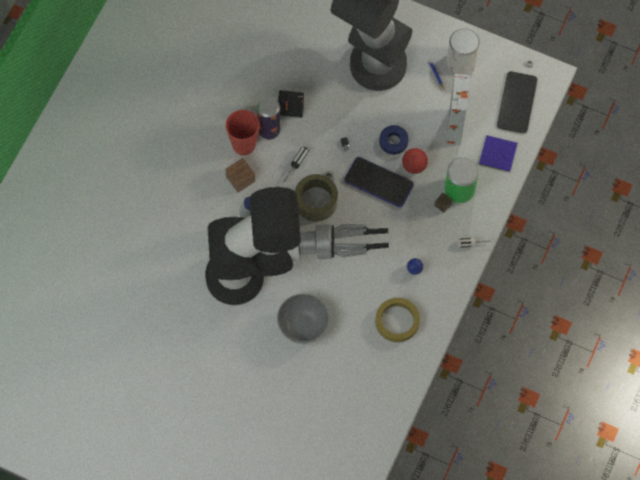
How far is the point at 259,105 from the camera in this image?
4537 millimetres

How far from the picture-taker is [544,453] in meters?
5.277

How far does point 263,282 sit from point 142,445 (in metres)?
0.479

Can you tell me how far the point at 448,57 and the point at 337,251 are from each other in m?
0.650

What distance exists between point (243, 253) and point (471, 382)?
128.8 cm

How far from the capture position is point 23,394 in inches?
173.24

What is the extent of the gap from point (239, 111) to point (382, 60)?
36.1 centimetres

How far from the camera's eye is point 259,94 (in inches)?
184.95

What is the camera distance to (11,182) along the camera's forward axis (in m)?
4.604

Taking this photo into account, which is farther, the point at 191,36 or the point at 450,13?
the point at 450,13

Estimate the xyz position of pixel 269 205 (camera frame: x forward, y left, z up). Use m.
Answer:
(4.166, 0.110, 0.075)

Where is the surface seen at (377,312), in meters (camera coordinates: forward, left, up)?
(4.456, -0.134, -0.169)

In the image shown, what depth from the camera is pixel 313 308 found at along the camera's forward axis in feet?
14.658

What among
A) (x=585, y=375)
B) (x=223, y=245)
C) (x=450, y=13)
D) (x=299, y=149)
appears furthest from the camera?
(x=450, y=13)

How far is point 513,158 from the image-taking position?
15.190 feet

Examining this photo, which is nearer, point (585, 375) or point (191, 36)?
point (191, 36)

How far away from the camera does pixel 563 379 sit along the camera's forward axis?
5360 mm
